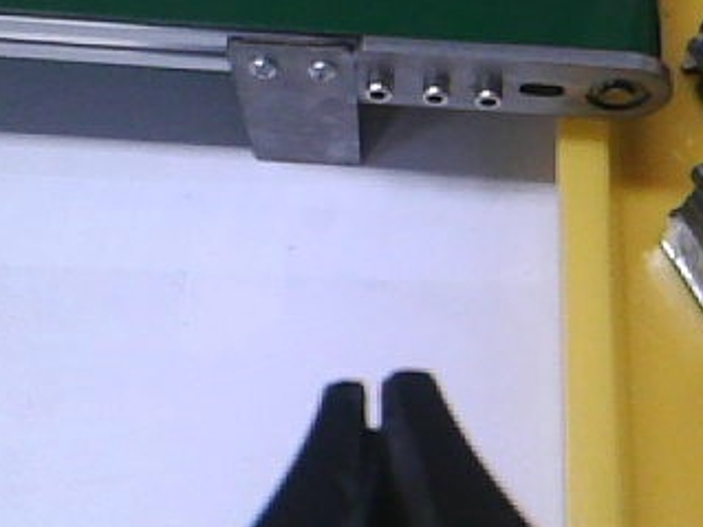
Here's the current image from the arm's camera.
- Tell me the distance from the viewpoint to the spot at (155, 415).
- ~310 mm
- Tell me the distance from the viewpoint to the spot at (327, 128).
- ~313 mm
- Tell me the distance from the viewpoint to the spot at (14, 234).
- ~330 mm
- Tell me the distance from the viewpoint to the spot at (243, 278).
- ~324 mm
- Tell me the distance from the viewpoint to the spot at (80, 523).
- ~301 mm
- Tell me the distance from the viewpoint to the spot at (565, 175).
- ~301 mm
